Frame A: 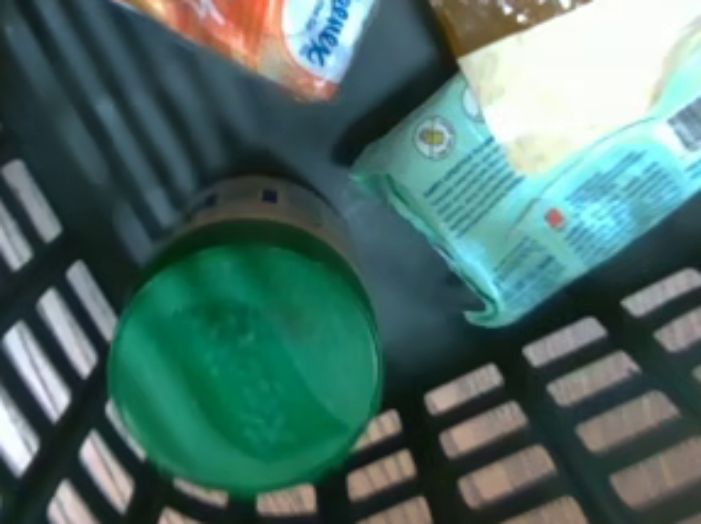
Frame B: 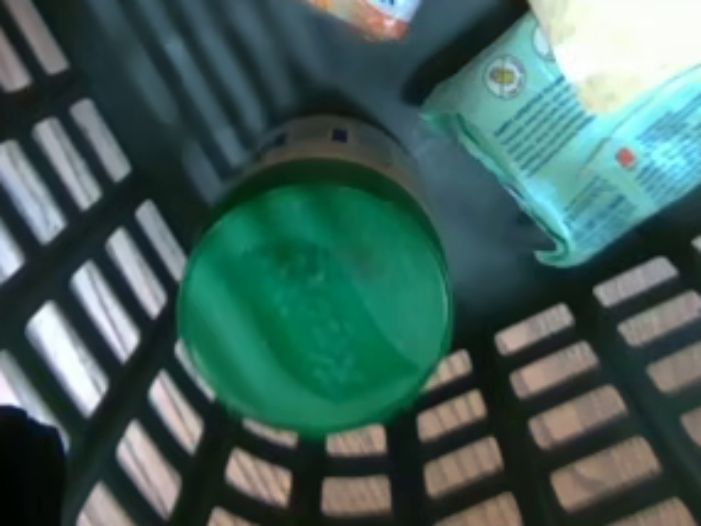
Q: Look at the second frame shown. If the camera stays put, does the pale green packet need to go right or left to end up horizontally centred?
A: left
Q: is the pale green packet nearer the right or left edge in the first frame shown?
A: right
